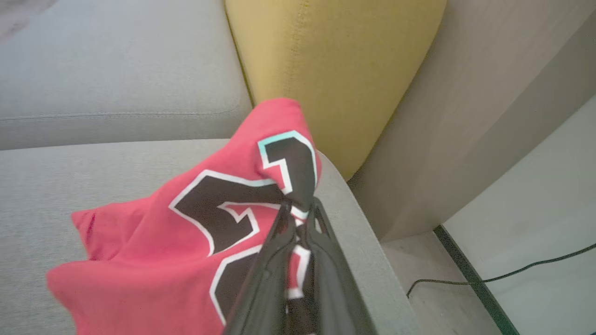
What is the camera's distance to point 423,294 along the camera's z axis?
679mm

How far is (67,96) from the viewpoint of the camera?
393 millimetres

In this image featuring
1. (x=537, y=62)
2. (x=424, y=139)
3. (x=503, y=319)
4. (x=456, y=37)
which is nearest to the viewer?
(x=537, y=62)

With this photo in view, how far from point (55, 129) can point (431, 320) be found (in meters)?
0.963

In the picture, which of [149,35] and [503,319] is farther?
[503,319]

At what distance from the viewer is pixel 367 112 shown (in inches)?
20.17

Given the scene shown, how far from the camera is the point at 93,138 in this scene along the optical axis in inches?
15.96

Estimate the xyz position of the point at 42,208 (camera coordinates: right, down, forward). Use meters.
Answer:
(-0.272, 0.024, 0.230)

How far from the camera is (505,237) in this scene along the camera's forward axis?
2.035ft

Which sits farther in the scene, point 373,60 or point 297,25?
point 373,60

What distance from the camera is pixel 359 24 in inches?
14.29

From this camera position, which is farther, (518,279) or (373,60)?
(518,279)

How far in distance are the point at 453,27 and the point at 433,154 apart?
0.240 metres

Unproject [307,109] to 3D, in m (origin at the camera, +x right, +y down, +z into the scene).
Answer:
(0.019, -0.155, 0.465)

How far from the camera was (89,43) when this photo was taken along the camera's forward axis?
1.600 ft

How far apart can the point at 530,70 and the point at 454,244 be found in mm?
610

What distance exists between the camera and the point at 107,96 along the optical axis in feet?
1.358

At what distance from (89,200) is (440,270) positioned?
89.8cm

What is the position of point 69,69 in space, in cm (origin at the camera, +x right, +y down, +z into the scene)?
(-44.8, -22.9, 42.4)

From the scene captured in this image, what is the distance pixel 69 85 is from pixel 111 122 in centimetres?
11.1

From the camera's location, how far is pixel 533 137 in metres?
0.478

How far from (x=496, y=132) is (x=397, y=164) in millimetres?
213

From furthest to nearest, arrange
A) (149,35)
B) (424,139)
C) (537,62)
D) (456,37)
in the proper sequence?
(149,35) > (424,139) > (456,37) > (537,62)
